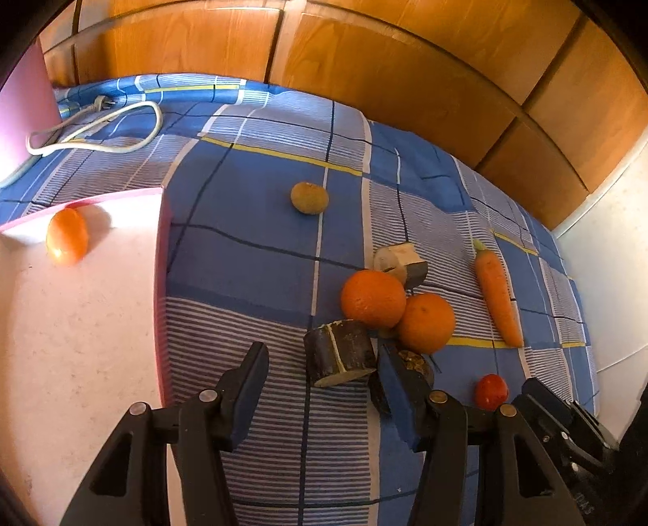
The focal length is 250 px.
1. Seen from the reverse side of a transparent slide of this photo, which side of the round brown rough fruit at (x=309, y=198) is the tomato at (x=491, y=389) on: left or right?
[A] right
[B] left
B
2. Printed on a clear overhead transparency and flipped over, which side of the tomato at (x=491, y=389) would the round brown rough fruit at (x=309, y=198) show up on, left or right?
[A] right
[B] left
A
